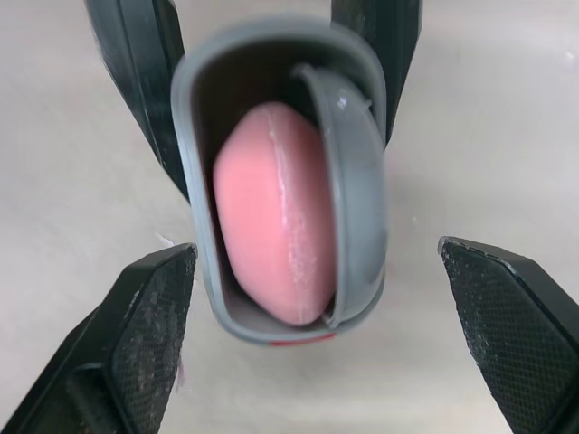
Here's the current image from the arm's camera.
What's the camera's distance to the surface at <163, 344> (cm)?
7.4 cm
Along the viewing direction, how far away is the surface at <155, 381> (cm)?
6.9 cm
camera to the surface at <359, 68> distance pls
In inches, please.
3.2 in
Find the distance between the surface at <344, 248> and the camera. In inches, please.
2.9 in
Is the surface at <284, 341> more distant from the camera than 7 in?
No
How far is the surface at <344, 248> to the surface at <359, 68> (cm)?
4.2 cm
